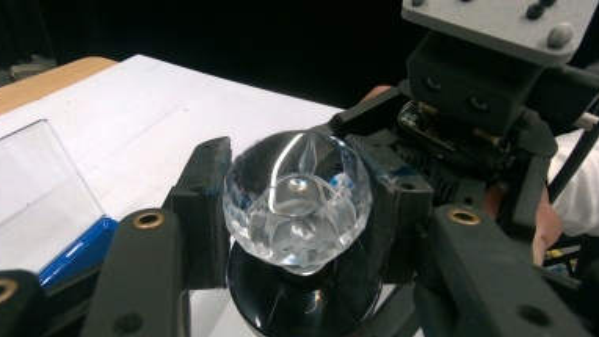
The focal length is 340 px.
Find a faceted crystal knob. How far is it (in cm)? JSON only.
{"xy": [297, 199], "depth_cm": 8.9}
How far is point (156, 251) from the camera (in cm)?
6.7
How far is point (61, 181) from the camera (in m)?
0.242
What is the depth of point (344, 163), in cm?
9.3
